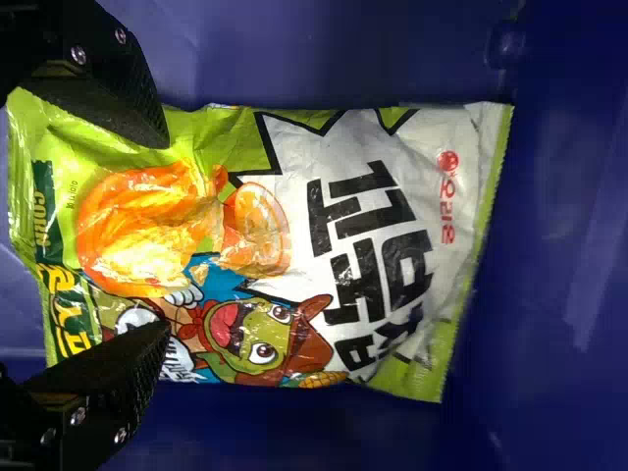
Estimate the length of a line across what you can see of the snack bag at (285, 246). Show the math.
True span ≈ 23.0 cm
Opposite edges: (11, 239), (477, 252)
Span in pixels = √((477 − 11)² + (252 − 239)²) = 466 px
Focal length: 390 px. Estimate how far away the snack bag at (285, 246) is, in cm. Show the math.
Distance from the camera = focal length × true span ÷ span in pixels = 390 × 23.0 ÷ 466 = 19.2 cm
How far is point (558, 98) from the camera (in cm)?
17.4
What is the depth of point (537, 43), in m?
0.189
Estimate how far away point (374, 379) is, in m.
0.227
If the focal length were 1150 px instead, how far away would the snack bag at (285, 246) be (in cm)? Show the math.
Distance from the camera = focal length × true span ÷ span in pixels = 1150 × 23.0 ÷ 466 = 56.8 cm
